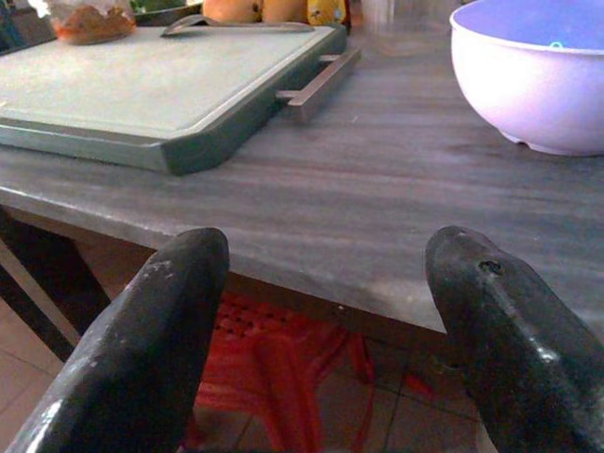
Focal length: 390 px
Which is at a greater distance from the camera, the spot at column 531, row 123 or the spot at column 284, row 66? Reply in plain English. -> The more distant is the spot at column 284, row 66.
How far is the spot at column 18, row 105 from me, looking through this camera, in millimeters? Reply in plain English. -> It's 307 mm away.
What distance is there between the spot at column 18, row 105 and the spot at column 87, row 92, in millimeters? Reply in plain English. -> Roughly 53 mm in a straight line.
I'd like to know the distance between the spot at column 531, row 123 and the spot at column 185, row 391. I need it in millimeters. Reply in plain English. -> Approximately 194 mm.
Determine whether the spot at column 357, row 141 or the spot at column 316, row 215 is closer to the camera. Reply in plain English. -> Closer: the spot at column 316, row 215
Is the spot at column 87, row 92 set back farther from the camera than the spot at column 185, row 391? -> Yes
